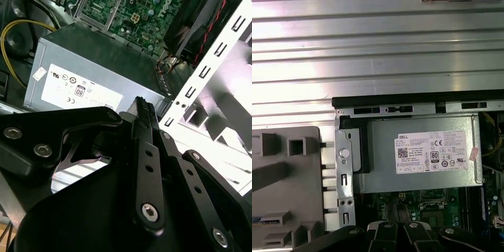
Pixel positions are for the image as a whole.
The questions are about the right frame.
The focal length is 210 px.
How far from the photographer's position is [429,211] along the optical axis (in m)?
0.353

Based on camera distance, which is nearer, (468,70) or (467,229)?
(467,229)

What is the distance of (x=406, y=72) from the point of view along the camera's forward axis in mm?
387

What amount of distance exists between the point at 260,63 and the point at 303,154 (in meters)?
0.188

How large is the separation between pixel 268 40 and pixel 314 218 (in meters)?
0.339

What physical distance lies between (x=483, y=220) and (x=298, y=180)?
0.325 meters

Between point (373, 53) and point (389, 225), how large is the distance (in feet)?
1.112

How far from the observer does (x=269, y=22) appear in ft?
1.296

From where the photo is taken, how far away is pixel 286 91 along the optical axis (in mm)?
388

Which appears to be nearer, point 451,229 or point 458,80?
point 451,229

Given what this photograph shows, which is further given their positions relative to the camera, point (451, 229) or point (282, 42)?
point (282, 42)

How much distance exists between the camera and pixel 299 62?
1.281 feet

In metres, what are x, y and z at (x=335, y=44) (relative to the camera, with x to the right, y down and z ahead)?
(-0.079, -0.152, 0.391)

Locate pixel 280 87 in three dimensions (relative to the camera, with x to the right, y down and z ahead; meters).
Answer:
(-0.181, -0.071, 0.388)

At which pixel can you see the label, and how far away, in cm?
[432,152], 22.0 cm

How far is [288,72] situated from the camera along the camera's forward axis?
0.390 metres

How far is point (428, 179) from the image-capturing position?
0.720 feet

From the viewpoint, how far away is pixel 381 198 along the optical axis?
356mm
